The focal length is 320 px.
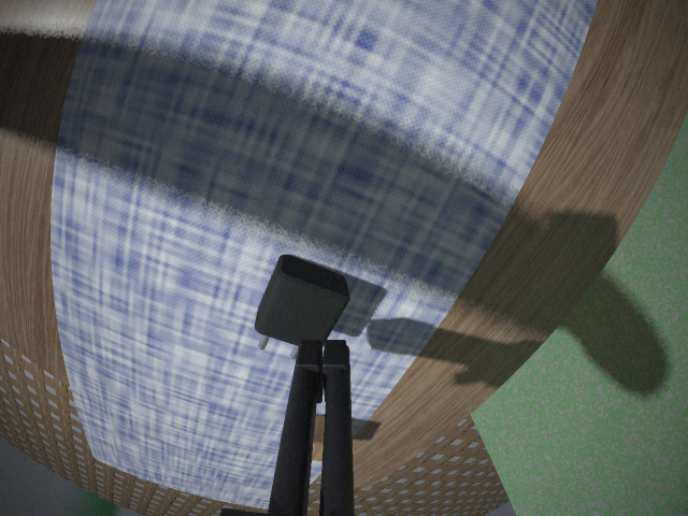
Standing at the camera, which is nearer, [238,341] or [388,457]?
[238,341]

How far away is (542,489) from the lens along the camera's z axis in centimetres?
35.0

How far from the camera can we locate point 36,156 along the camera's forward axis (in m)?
0.11

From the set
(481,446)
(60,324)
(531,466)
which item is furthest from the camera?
(481,446)

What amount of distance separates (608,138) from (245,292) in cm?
24.6

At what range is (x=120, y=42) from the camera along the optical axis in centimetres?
10.0

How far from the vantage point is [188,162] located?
0.434ft

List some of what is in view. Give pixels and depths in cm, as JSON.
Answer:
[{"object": "charger", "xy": [300, 303], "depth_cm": 14.4}]

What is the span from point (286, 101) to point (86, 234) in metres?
0.13

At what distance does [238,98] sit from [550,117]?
16.2cm

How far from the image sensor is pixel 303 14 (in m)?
0.11

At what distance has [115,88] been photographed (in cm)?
11.0

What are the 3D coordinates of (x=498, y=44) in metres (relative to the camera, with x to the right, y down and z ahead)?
(0.077, -0.106, 0.120)

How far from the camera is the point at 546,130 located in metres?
0.14

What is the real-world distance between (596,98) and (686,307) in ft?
1.41

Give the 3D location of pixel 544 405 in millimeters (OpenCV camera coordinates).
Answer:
(354, 261, 442)

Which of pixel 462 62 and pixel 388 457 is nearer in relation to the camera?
pixel 462 62

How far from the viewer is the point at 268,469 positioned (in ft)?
0.83
